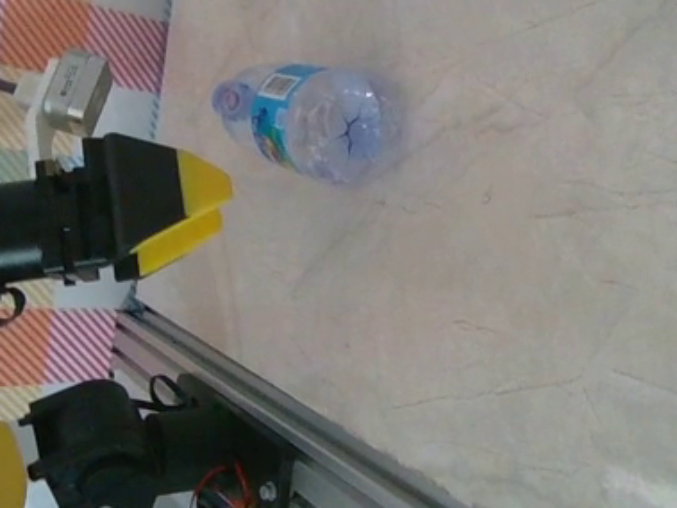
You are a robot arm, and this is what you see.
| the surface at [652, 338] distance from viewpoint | 29.6cm |
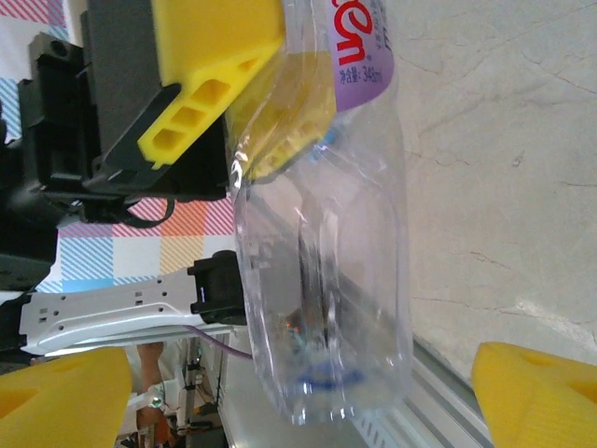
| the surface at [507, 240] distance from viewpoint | 24.6cm |
